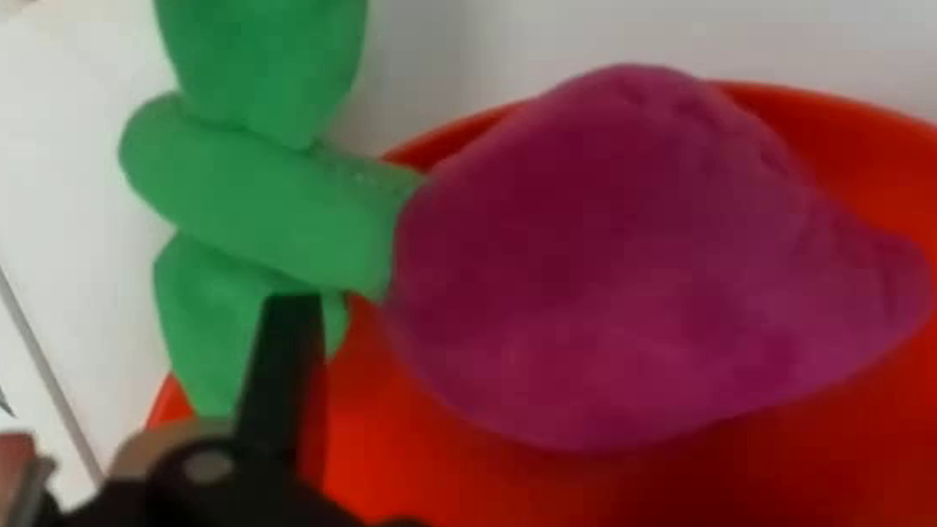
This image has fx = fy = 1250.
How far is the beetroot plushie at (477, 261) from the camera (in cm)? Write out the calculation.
Actual span ≈ 9.3 cm
Edge pixels: (162, 98), (759, 408)
Span in pixels = sqrt((759 - 162)^2 + (408 - 98)^2) = 673 px
Depth = focal length * actual span / span in pixels = 1250 * 9.3 / 673 = 17.3 cm
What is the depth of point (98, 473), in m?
0.231
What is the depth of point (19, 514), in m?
0.104
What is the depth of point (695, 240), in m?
0.158
